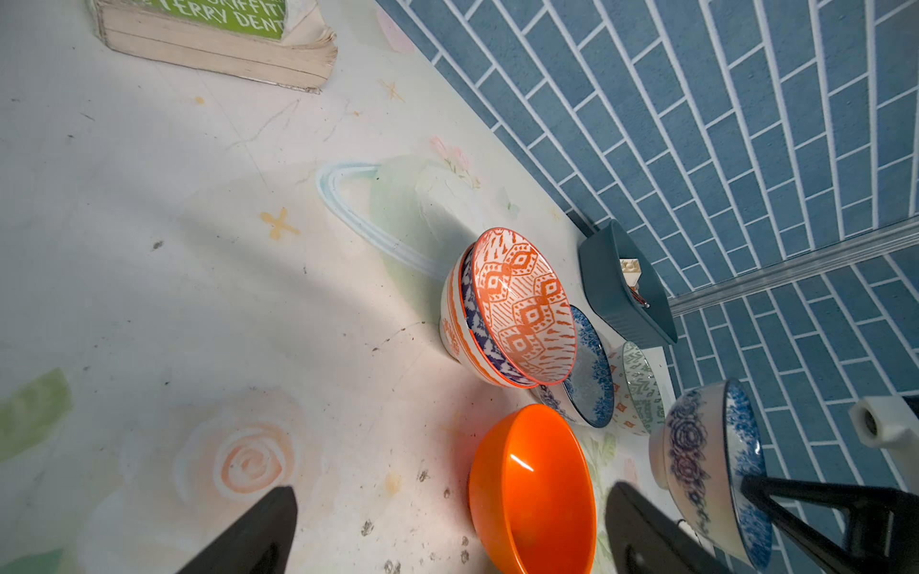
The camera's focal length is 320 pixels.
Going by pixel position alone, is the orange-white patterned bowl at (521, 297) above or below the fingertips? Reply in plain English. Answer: In the photo, the orange-white patterned bowl at (521, 297) is above the fingertips.
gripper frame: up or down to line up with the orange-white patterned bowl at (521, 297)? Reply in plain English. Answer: To aim directly at the orange-white patterned bowl at (521, 297), the end effector must shift, in its own frame, down.
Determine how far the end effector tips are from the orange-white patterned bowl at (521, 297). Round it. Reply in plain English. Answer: Distance from the fingertips to the orange-white patterned bowl at (521, 297): 22 cm.
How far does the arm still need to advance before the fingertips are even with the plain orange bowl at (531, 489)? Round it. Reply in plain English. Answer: The approach depth from the fingertips to the plain orange bowl at (531, 489) is about 11 cm.
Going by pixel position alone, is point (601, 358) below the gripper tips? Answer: No.
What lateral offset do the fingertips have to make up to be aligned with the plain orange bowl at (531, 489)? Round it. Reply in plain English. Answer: Compared with the fingertips, the plain orange bowl at (531, 489) sits off to the side by 7 cm to the right.
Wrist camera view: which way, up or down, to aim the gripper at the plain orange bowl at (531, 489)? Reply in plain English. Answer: In the wrist camera image, pointing straight at the plain orange bowl at (531, 489) requires the gripper to move down.
